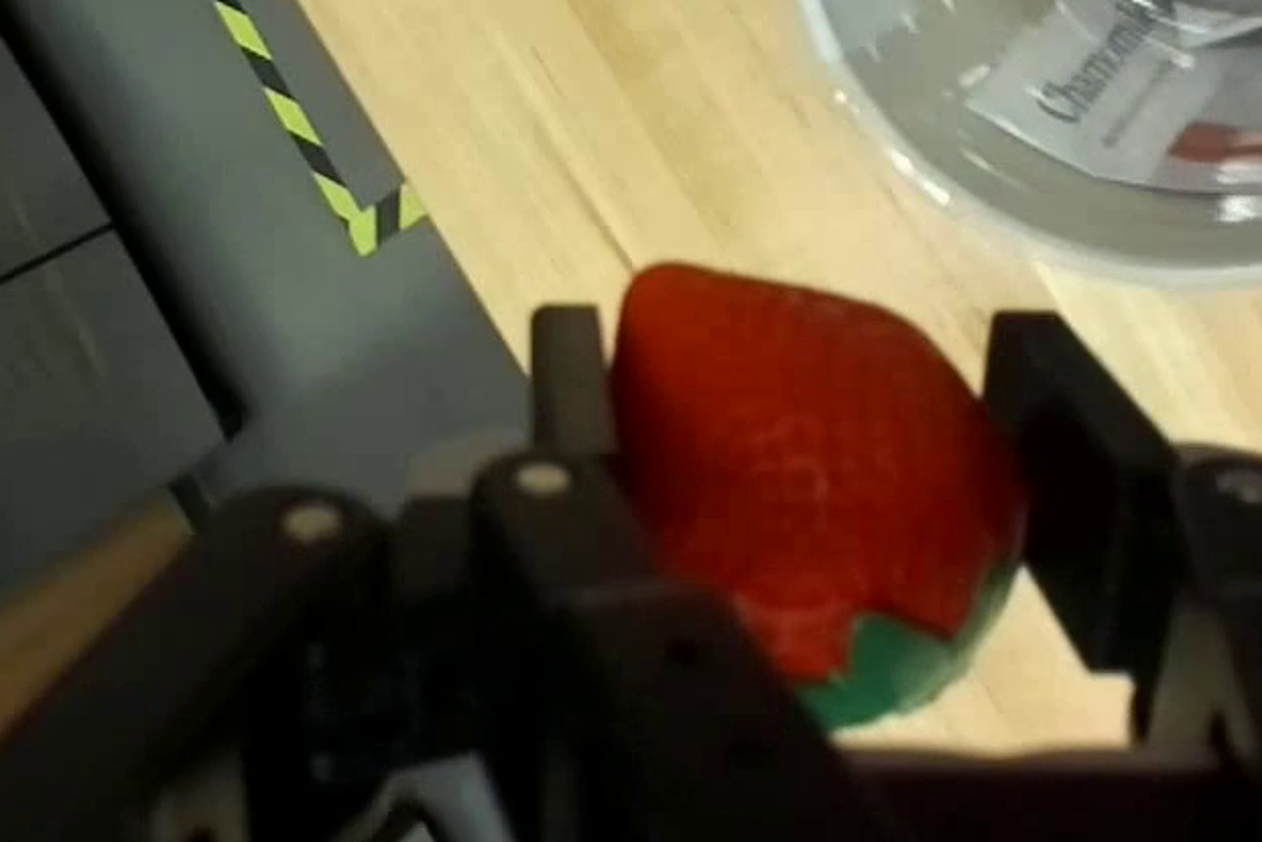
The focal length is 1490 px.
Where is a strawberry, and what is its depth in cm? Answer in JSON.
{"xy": [799, 476], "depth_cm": 14.2}
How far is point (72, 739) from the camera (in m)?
0.092
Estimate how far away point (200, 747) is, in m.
0.092
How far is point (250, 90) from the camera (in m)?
2.295
